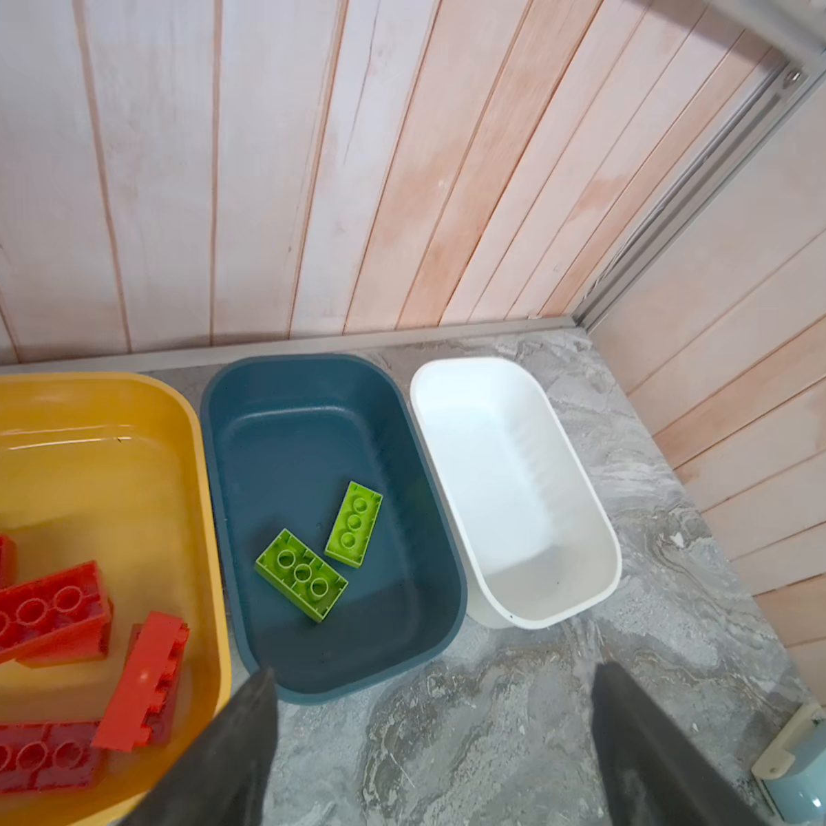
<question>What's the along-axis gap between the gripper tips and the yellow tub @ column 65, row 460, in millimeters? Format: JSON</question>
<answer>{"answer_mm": 223}</answer>
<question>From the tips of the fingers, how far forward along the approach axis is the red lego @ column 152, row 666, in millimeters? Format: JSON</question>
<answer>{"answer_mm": 108}</answer>
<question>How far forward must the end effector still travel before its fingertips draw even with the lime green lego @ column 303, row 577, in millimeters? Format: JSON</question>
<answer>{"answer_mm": 202}</answer>
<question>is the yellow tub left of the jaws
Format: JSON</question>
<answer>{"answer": true}</answer>
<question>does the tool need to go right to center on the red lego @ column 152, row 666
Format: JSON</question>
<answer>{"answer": false}</answer>
